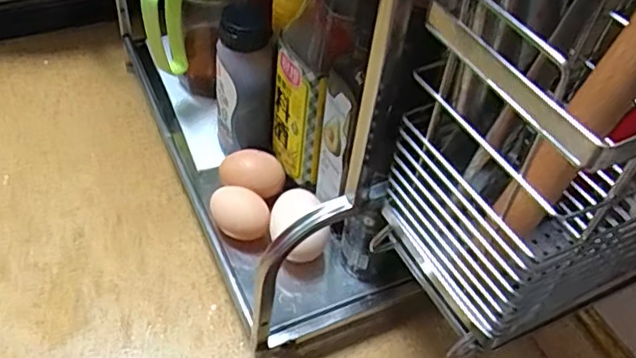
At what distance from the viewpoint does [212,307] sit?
471 mm

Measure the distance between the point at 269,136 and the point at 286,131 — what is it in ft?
0.094

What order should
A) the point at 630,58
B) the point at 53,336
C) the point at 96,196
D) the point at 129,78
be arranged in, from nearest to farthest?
the point at 630,58, the point at 53,336, the point at 96,196, the point at 129,78

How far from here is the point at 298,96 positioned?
0.436 metres

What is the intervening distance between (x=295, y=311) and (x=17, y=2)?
540 millimetres

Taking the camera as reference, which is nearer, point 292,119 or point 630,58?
point 630,58

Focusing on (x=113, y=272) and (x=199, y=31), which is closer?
(x=113, y=272)

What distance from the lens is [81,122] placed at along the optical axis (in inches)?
23.46

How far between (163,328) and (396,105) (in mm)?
282

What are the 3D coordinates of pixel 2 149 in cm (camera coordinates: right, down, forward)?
(-31.4, -2.9, 56.6)

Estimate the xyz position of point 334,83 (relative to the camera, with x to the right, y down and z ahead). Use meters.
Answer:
(0.011, -0.066, 0.402)

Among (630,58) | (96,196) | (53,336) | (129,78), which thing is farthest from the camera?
(129,78)

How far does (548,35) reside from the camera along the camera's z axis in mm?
235

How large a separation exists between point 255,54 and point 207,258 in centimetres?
17.9

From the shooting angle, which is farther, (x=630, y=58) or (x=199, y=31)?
(x=199, y=31)

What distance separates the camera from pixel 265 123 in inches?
19.30

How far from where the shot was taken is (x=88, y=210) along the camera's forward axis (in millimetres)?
525

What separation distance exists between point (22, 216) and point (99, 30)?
0.283 meters

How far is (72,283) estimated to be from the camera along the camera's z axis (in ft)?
1.560

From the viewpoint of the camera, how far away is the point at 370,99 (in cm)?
27.1

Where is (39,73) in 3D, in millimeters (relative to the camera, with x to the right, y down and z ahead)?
(-312, -119, 639)

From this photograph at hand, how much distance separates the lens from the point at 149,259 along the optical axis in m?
0.497

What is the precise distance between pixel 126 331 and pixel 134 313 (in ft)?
0.052
